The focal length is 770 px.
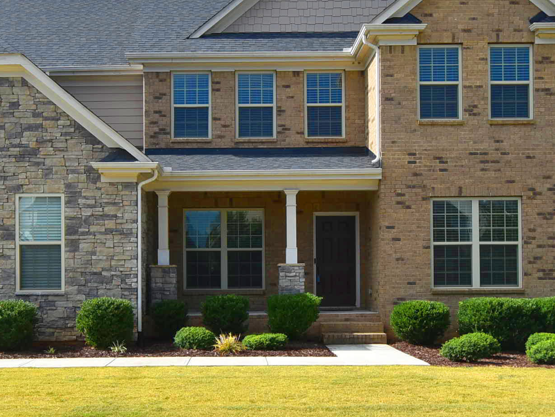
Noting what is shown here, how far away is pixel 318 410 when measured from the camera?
29.8 feet

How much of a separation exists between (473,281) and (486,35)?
18.5 feet

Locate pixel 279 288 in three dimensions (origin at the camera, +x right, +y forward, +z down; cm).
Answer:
(4, 1784, 187)

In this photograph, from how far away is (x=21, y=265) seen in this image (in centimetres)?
1605

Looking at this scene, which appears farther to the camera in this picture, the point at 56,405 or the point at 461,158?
the point at 461,158

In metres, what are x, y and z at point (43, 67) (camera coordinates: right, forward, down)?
(-6.03, 19.71, -3.60)

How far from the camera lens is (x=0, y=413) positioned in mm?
8679

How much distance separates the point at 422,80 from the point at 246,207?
5.35m

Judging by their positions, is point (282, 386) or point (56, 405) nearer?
point (56, 405)

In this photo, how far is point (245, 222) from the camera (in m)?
20.1

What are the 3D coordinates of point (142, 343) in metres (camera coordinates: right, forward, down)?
(-2.91, 16.10, 2.88)

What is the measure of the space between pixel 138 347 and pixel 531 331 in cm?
811

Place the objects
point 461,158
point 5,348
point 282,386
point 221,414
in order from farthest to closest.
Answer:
point 461,158 > point 5,348 > point 282,386 > point 221,414

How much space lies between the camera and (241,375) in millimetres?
11801

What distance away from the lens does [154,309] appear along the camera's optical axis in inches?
651

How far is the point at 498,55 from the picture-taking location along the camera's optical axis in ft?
60.6

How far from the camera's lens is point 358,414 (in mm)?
8898

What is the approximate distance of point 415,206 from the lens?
17992mm

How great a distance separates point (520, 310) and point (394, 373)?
4.90 m

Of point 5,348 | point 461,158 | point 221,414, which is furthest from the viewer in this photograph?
point 461,158

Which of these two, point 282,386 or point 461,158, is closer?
point 282,386

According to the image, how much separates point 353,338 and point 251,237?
4355 millimetres

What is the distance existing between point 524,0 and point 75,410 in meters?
14.3
